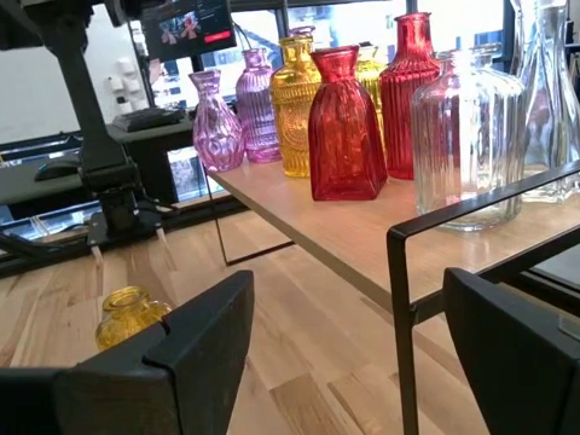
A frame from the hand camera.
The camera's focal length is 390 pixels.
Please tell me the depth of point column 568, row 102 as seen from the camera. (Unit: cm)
22.2 centimetres
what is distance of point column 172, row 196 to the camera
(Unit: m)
1.138 metres
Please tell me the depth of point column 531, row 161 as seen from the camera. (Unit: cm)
23.2 centimetres
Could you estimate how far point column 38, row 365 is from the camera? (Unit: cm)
41.6 centimetres
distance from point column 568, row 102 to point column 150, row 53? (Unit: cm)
144.0 centimetres
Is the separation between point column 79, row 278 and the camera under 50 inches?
yep
